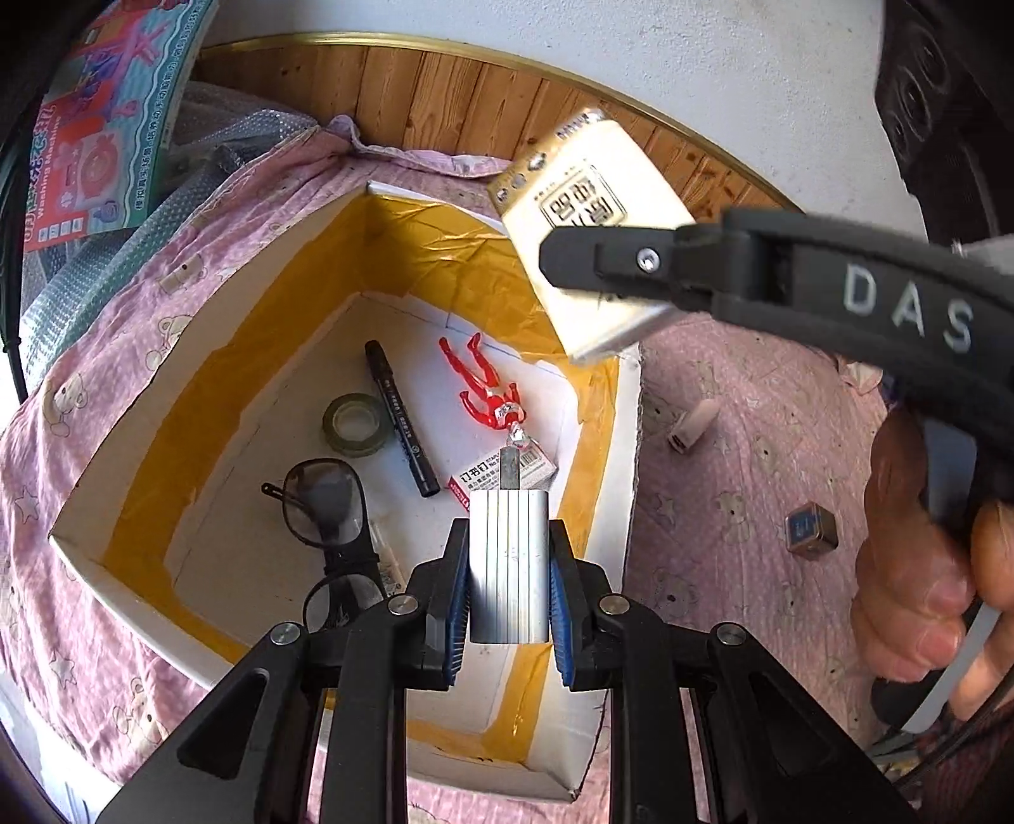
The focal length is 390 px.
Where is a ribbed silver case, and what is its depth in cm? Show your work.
Location: (508, 558)
Edges: (469, 545), (548, 545)
Apparent size = 548 - 469 = 79 px
Physical size ≈ 2.1 cm
Distance from the camera = focal length * physical size / apparent size = 390 * 2.1 / 79 = 10.4 cm
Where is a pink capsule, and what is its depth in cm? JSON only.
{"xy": [693, 423], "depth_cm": 34.2}
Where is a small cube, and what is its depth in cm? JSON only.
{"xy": [812, 529], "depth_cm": 31.3}
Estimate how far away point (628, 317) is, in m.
0.097
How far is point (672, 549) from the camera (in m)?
0.296
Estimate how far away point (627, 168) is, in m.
0.088
